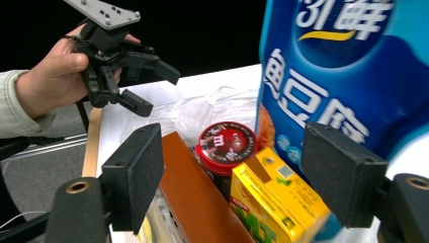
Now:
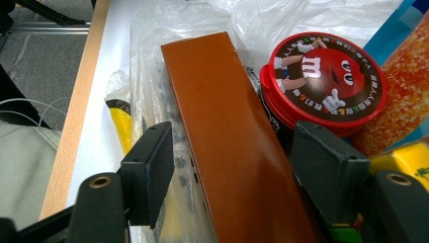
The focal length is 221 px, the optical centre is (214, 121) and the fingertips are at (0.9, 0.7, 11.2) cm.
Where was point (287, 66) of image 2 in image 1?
[207, 143]
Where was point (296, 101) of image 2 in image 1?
[214, 159]
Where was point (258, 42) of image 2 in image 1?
[194, 131]
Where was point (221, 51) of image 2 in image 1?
[174, 142]
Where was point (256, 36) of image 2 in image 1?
[192, 128]
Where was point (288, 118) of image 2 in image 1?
[215, 169]
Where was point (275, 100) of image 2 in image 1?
[205, 161]
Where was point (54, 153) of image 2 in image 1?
out of view
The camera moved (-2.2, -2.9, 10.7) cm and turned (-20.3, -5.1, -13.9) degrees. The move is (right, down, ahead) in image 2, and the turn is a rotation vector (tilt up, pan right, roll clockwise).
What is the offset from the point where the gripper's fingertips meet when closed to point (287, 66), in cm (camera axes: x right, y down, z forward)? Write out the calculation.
Match in image 1: (207, 143)
Lens distortion: small
Without the rotation = (207, 143) rotated by (20.3, 5.1, 13.9) degrees = (231, 64)
Disparity in x = 231 - 287 = -56 px
Pixels from centre = 231 - 214 = 17 px
Depth = (focal length * move right - pixels from centre * move ahead) / disparity = (221 * (-2.2) - 17 * 10.7) / (-56) = (-486.2 - 181.9) / (-56) = -668.1 / (-56) = 11.9 cm
Right of the camera = (x - centre x) * depth / focal length = (287 - 214) * 11.9 / 221 = 3.9 cm
Down from the camera = (y - centre y) * depth / focal length = (66 - 121) * 11.9 / 221 = -3.0 cm
Offset = (right, down, depth) - fingertips = (3.9, -3.0, 11.9) - (0.9, 0.7, 11.2) = (3.0, -3.7, 0.7) cm
If I closed now, would that point be between the fingertips? no
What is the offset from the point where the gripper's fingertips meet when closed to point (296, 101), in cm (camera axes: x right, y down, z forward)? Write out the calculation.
Match in image 1: (214, 159)
Lens distortion: small
Without the rotation = (214, 159) rotated by (20.3, 5.1, 13.9) degrees = (234, 82)
Disparity in x = 234 - 296 = -62 px
Pixels from centre = 234 - 214 = 20 px
Depth = (focal length * move right - pixels from centre * move ahead) / disparity = (221 * (-2.2) - 20 * 10.7) / (-62) = (-486.2 - 214) / (-62) = -700.2 / (-62) = 11.3 cm
Right of the camera = (x - centre x) * depth / focal length = (296 - 214) * 11.3 / 221 = 4.2 cm
Down from the camera = (y - centre y) * depth / focal length = (101 - 121) * 11.3 / 221 = -1.0 cm
Offset = (right, down, depth) - fingertips = (4.2, -1.0, 11.3) - (0.9, 0.7, 11.2) = (3.3, -1.7, 0.1) cm
If I closed now, would that point be between the fingertips? maybe
